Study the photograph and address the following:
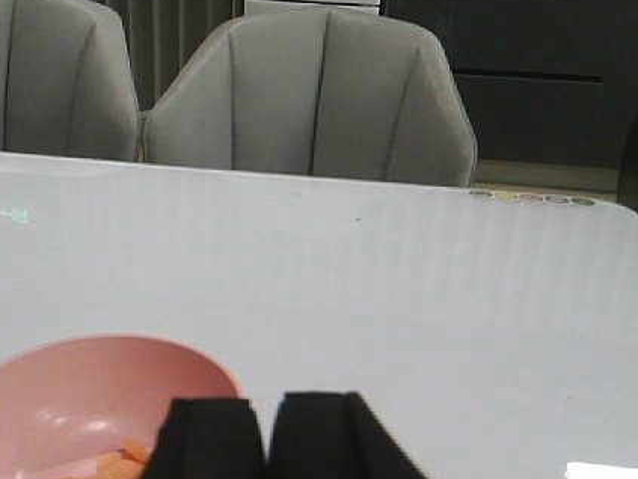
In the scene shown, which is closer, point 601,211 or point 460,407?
point 460,407

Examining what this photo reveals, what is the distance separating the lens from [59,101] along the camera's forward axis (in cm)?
114.5

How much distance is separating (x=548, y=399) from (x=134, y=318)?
11.33 inches

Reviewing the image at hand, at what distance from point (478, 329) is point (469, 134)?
52.4 cm

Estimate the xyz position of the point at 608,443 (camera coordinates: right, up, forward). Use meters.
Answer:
(0.168, -0.119, 0.454)

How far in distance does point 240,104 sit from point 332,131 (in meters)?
0.149

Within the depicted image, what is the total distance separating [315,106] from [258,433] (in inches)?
43.18

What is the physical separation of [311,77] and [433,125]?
0.722 ft

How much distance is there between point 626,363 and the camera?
544 mm

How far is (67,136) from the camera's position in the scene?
114.7 cm

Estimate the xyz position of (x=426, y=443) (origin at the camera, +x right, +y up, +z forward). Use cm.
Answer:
(6.1, -11.7, 43.4)

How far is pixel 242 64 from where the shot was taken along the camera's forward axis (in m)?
1.144

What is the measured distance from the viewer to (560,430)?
18.11 inches

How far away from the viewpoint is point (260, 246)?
2.237ft

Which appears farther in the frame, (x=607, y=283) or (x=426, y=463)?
(x=607, y=283)

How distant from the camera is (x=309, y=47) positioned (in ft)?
3.830

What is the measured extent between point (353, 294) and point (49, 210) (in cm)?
33.0

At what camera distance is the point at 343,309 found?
0.581m

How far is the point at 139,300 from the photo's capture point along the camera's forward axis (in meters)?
0.565

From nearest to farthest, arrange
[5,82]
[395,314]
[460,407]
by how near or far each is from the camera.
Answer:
[460,407]
[395,314]
[5,82]

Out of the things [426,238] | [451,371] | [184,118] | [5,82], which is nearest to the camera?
[451,371]

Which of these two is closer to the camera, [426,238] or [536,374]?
[536,374]

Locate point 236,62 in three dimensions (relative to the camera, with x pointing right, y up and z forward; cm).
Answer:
(-12.8, 27.3, 114.2)
